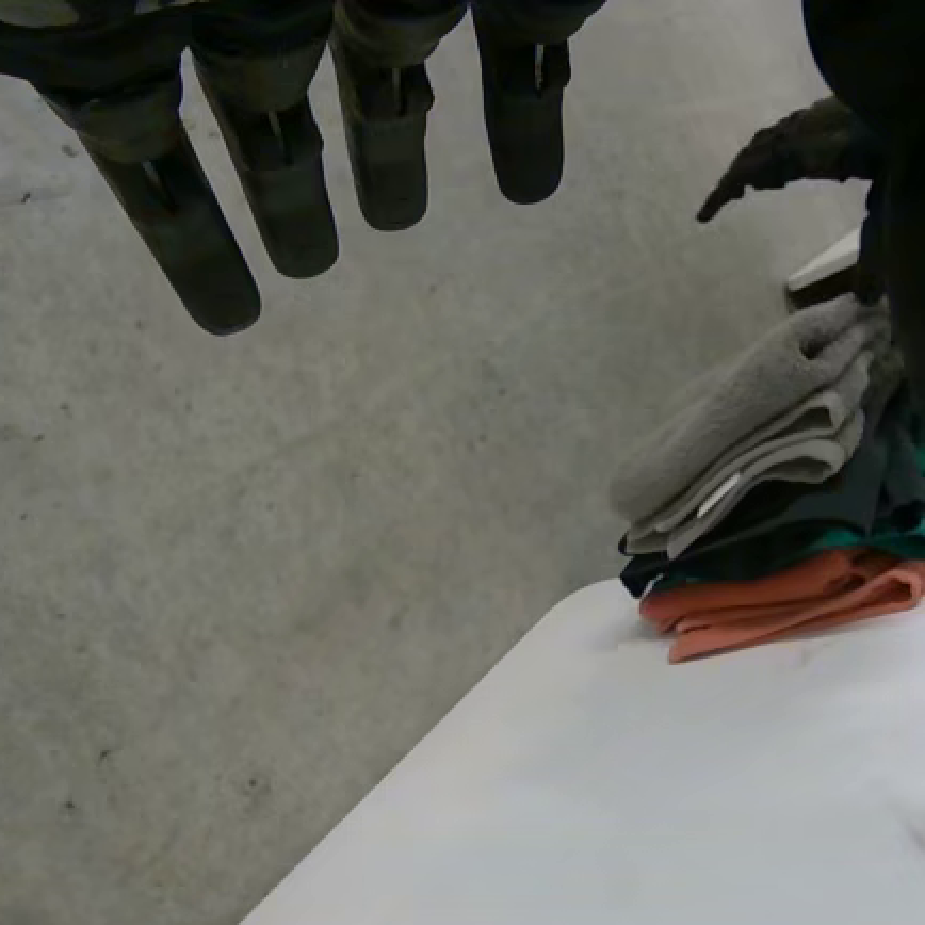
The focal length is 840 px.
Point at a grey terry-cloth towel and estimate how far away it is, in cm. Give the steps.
Pixel: (813, 346)
Endpoints: (610, 499), (866, 307)
Apparent size = √((866 − 610)² + (499 − 307)²) = 320 px
Actual size ≈ 23.1 cm
Depth = focal length × actual size / apparent size = 840 × 23.1 / 320 = 60.6 cm
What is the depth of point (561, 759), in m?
0.623
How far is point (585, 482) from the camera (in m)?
1.083
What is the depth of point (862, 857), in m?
0.390
